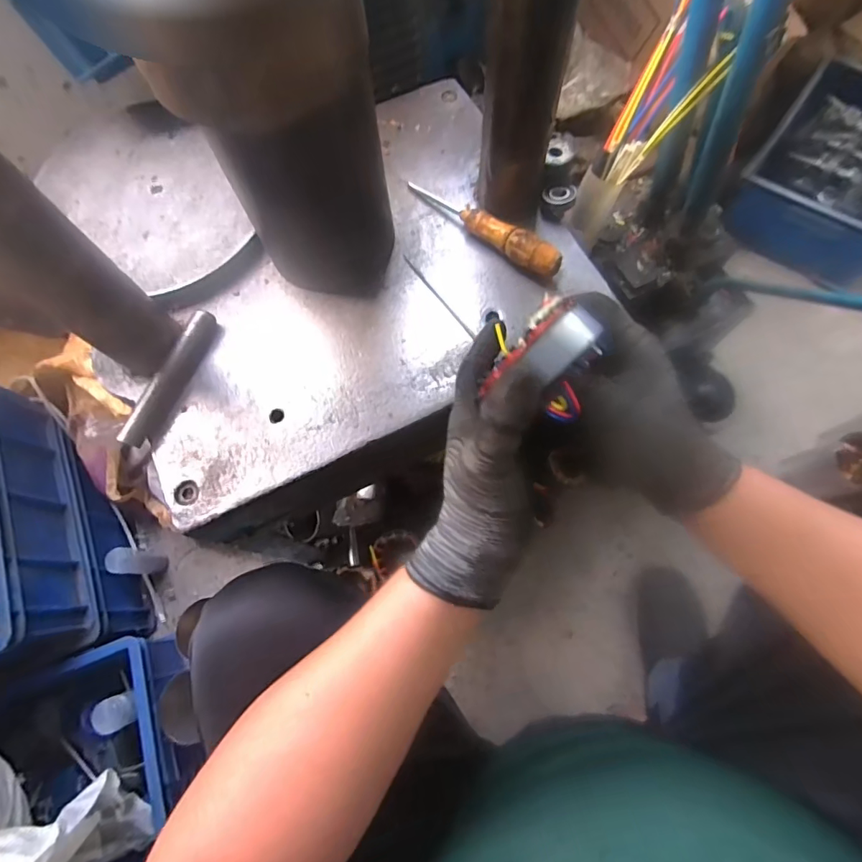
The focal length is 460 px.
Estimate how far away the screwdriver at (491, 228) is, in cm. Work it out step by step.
Edges: (409, 181), (552, 279)
True size parallel to the image plane ≈ 17.7 cm
Apparent size = √((552 − 409)² + (279 − 181)²) = 173 px
Distance from the camera = focal length × true size ÷ apparent size = 460 × 17.7 ÷ 173 = 47.1 cm
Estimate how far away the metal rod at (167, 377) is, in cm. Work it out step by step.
Edges: (213, 314), (128, 449)
True size parallel to the image plane ≈ 14.9 cm
Apparent size = √((213 − 128)² + (449 − 314)²) = 160 px
Distance from the camera = focal length × true size ÷ apparent size = 460 × 14.9 ÷ 160 = 42.8 cm
